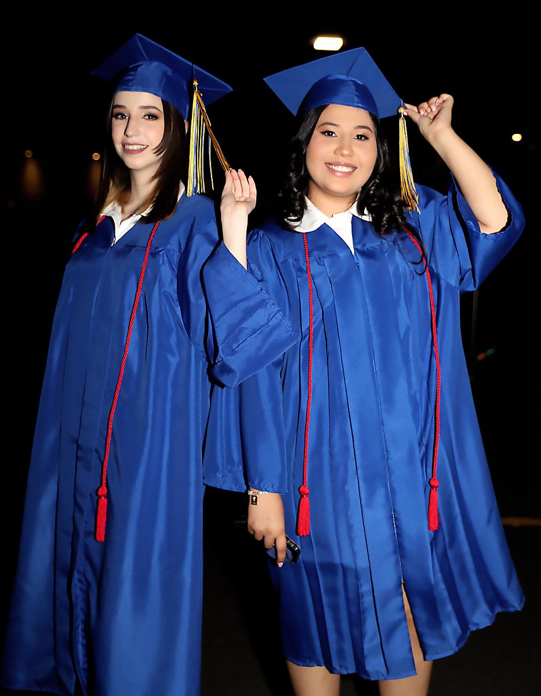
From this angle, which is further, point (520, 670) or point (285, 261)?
point (520, 670)

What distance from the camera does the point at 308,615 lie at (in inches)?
62.0

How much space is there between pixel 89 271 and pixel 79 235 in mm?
195

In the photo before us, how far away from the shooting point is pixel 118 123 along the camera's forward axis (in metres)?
1.58

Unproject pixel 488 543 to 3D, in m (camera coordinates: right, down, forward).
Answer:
(0.54, 0.48, 1.62)

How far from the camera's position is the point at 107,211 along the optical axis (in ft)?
5.42

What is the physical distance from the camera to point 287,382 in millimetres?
1581

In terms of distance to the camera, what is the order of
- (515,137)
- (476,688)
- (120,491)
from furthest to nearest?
(515,137) → (476,688) → (120,491)

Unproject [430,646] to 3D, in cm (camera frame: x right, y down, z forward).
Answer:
(38, 70, 155)

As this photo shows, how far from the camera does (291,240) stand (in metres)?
1.60

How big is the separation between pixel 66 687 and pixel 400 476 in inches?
37.5

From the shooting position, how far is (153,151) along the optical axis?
1.56 m

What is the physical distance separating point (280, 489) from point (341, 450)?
0.17 m

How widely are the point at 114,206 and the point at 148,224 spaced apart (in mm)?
166

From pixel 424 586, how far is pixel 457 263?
0.77 m

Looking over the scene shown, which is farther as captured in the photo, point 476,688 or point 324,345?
point 476,688

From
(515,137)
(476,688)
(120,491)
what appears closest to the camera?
(120,491)

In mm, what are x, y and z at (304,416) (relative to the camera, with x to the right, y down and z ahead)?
(78, 159, 1537)

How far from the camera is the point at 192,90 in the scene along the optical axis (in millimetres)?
1661

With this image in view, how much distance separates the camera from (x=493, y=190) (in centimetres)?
153

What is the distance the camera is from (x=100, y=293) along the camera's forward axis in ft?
5.04

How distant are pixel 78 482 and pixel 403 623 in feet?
2.69

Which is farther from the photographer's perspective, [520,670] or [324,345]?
[520,670]
